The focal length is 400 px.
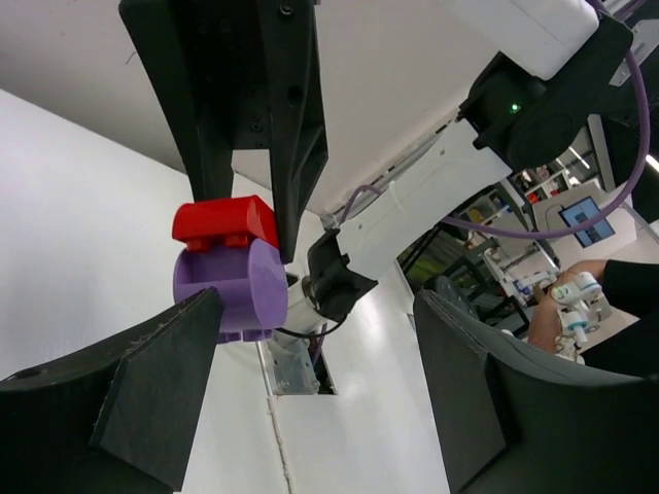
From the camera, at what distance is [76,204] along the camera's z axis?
42.7 centimetres

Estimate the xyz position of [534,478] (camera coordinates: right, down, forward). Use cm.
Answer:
(3.4, 3.9, 6.7)

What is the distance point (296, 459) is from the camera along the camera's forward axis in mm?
448

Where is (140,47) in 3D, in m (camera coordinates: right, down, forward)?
(-0.085, -0.088, 0.176)

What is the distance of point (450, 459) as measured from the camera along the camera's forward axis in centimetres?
10.5

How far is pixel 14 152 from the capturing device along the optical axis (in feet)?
1.330

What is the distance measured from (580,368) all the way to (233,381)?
0.429 metres

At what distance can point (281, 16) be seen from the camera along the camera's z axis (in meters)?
0.165

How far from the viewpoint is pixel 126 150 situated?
540mm

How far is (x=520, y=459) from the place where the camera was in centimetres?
6.8

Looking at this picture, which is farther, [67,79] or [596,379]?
[67,79]

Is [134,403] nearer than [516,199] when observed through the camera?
Yes

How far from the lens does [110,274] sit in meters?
0.409

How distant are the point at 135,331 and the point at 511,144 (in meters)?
0.343

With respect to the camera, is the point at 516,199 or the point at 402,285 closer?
the point at 516,199

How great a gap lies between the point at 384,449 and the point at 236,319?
510mm

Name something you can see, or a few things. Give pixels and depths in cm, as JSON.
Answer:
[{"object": "purple brick", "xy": [229, 293], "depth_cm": 15.5}]

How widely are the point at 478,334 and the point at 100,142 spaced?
55.3cm
